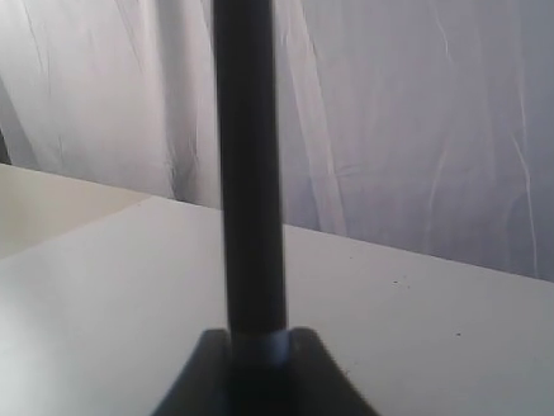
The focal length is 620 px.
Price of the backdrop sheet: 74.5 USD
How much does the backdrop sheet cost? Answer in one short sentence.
The backdrop sheet costs 74.5 USD.
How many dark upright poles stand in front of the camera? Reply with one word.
One
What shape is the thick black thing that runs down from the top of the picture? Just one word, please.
Cylindrical
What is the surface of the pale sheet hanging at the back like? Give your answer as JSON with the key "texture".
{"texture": "wrinkled"}
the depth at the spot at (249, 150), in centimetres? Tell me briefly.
About 9.2 cm.
